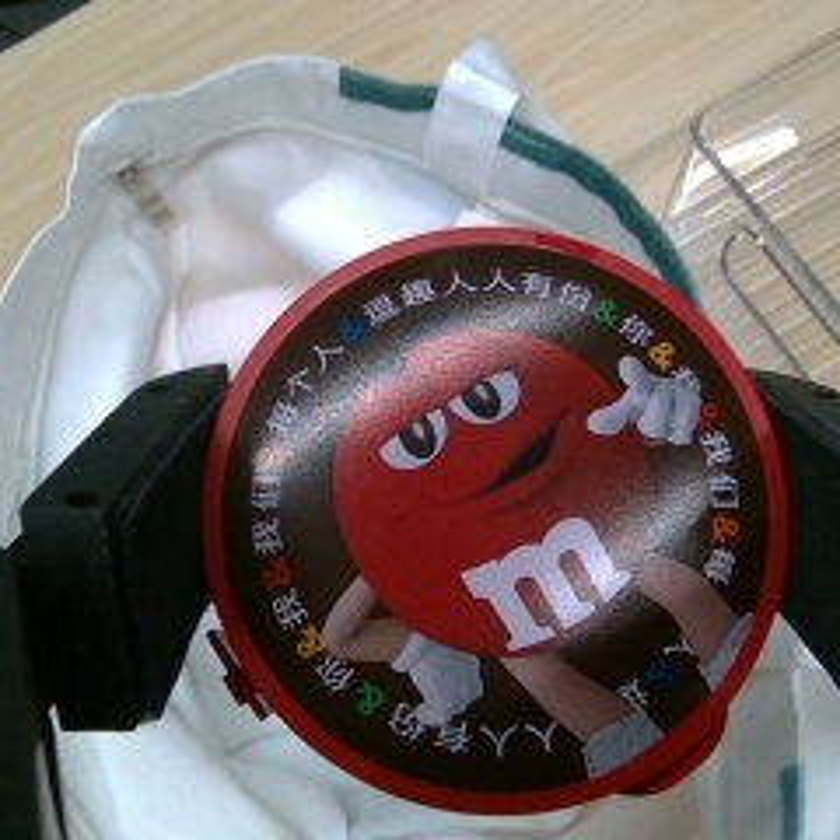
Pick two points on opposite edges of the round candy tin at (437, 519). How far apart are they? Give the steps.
True size ≈ 6.4 cm
Endpoints: (204, 519), (785, 519)
Apparent size = 785 - 204 = 581 px
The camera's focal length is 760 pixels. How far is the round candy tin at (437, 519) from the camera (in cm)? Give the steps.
Depth = focal length * true size / apparent size = 760 * 6.4 / 581 = 8.4 cm
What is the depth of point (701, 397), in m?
0.084
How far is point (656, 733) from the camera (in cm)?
7.9
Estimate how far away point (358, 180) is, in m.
0.267
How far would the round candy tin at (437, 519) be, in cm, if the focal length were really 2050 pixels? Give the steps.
Depth = focal length * true size / apparent size = 2050 * 6.4 / 581 = 22.6 cm
